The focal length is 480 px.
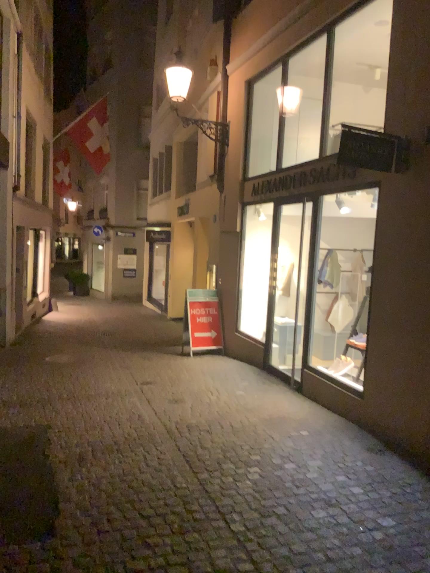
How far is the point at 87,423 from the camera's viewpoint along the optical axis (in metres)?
4.66

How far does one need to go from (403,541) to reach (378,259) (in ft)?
8.25

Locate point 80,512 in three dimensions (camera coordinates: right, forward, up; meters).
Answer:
(-0.84, 3.01, -1.46)

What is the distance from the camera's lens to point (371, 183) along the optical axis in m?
4.77

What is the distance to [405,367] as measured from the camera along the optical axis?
430 centimetres

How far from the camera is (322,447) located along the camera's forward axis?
4258 millimetres

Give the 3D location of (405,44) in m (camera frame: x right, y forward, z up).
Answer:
(1.71, 4.29, 2.11)

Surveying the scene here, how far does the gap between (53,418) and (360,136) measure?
12.9ft

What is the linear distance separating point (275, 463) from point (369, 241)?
230 centimetres

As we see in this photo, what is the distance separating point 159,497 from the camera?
128 inches

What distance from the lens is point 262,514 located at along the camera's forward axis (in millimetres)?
3066

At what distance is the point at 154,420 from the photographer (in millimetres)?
4863

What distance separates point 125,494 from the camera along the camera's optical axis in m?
3.27

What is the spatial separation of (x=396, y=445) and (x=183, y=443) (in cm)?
190

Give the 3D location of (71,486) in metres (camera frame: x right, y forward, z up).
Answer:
(-1.00, 3.36, -1.44)

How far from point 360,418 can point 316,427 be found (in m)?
0.47

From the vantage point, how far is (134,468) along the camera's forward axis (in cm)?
371
